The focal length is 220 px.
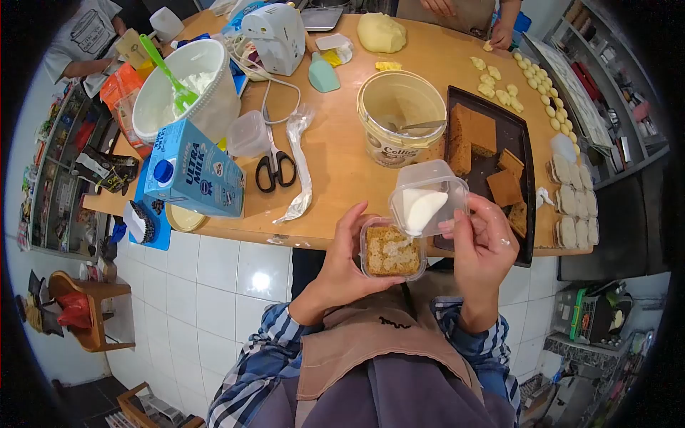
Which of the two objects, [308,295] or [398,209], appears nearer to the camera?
[398,209]

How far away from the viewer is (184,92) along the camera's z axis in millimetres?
278

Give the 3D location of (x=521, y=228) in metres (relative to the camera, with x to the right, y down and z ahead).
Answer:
(0.353, 0.026, 0.326)

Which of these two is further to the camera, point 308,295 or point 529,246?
point 529,246

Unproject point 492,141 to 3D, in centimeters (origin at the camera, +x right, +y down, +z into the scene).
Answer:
(29.5, -14.6, 34.2)

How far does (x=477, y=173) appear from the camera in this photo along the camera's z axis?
1.223 feet

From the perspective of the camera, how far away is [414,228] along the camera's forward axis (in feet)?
0.76

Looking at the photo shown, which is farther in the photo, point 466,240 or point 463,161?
point 463,161

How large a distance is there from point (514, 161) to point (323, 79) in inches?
17.73

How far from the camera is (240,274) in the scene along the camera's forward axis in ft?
3.41

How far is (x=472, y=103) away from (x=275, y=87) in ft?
1.50

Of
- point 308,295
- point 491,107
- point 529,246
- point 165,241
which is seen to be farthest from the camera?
point 491,107

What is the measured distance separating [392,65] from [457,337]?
563 mm

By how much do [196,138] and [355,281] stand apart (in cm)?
27.1

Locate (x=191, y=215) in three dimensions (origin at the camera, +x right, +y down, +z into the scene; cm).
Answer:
(-30.3, 0.0, 36.5)

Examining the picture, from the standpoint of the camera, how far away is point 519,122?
386mm

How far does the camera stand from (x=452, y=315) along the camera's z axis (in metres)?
0.28

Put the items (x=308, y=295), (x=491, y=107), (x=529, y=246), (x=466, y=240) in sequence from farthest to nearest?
(x=491, y=107)
(x=529, y=246)
(x=308, y=295)
(x=466, y=240)

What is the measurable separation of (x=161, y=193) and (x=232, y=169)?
14.6 cm

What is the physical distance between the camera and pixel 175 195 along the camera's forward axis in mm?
205

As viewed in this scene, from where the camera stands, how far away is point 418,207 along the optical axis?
0.773 feet

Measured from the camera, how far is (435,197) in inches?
9.23

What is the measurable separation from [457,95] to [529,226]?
32.9 cm
